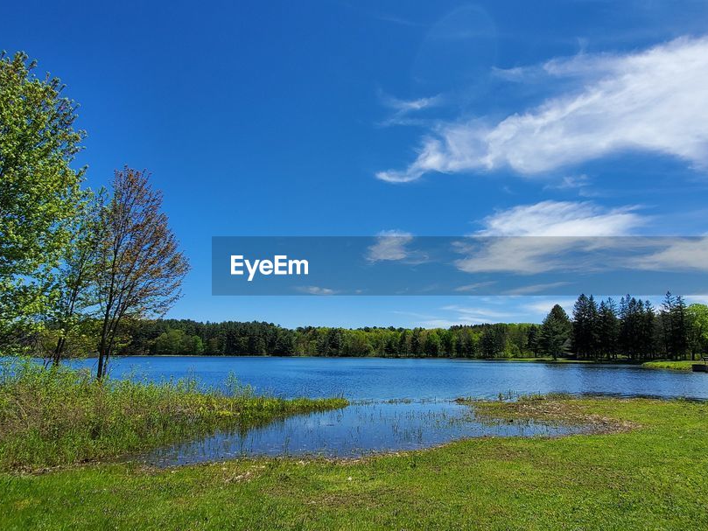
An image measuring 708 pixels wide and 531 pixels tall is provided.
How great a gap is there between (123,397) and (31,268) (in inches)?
252

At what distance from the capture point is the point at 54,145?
60.9 ft

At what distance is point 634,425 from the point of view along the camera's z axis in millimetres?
19781

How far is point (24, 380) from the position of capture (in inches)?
640

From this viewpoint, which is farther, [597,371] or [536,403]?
[597,371]

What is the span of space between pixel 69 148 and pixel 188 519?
1718cm

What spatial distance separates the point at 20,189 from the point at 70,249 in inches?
168

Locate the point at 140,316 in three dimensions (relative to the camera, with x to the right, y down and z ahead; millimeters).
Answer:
(-11781, 2853, 26292)

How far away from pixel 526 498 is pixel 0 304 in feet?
59.3

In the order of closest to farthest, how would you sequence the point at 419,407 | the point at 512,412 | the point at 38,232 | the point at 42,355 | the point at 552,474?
1. the point at 552,474
2. the point at 38,232
3. the point at 42,355
4. the point at 512,412
5. the point at 419,407

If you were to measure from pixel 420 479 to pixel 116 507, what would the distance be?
685 centimetres

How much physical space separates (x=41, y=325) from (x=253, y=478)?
10873mm

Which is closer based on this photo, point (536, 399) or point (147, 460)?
point (147, 460)

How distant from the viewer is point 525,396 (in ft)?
116

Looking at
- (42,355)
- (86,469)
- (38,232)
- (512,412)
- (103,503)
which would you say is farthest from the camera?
(512,412)

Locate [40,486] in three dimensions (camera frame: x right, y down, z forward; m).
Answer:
(-6.89, 4.92, 10.58)

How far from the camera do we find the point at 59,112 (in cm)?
1965

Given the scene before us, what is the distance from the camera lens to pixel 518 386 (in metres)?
48.2

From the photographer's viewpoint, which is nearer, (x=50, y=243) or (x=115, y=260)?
(x=50, y=243)

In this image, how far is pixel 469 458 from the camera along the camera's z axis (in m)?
13.9

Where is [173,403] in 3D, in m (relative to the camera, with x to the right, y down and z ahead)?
(-8.77, 6.83, 23.12)

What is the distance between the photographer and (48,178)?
17474 mm

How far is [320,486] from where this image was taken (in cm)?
1132
